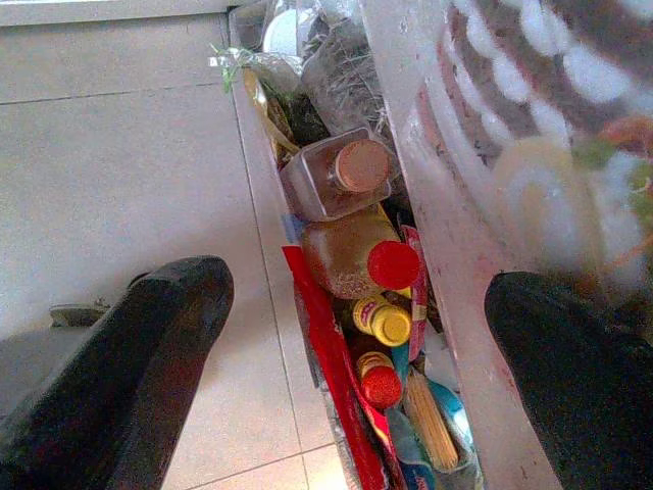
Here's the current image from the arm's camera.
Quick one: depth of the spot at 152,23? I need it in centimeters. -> 60.6
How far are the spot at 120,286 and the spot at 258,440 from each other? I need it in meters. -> 0.330
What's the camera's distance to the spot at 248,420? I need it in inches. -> 26.2
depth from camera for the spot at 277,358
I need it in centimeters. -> 66.8
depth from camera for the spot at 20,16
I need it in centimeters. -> 56.3
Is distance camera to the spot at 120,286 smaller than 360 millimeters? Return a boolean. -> False
